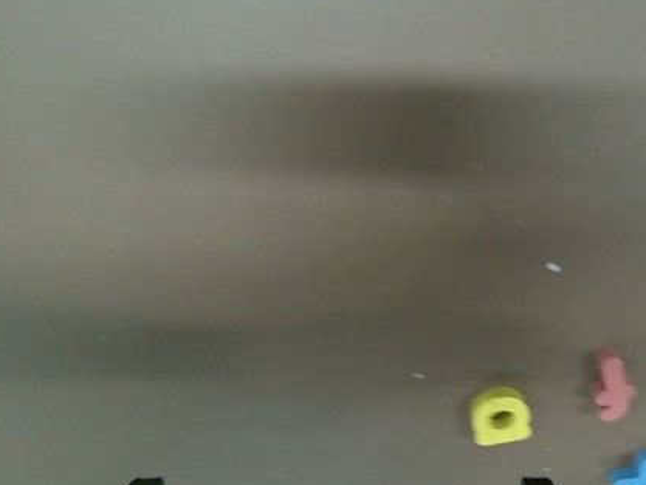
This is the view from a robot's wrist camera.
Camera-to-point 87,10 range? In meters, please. 0.207
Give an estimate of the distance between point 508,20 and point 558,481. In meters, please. 0.211
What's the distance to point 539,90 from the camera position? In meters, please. 0.210
